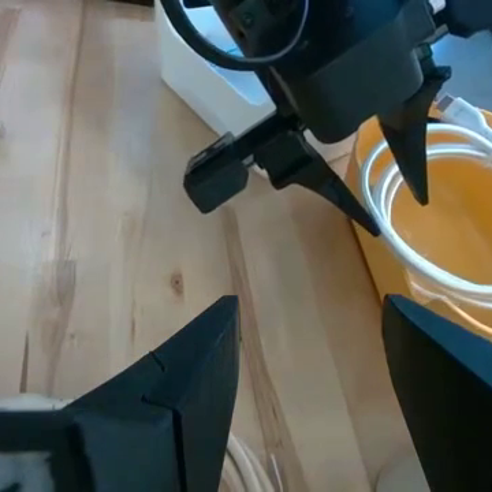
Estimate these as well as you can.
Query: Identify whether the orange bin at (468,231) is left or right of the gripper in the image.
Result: right
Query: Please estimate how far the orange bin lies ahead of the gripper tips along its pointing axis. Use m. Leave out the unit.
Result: 0.266
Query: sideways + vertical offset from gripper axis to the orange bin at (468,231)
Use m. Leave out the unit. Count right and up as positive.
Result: [0.151, -0.066]
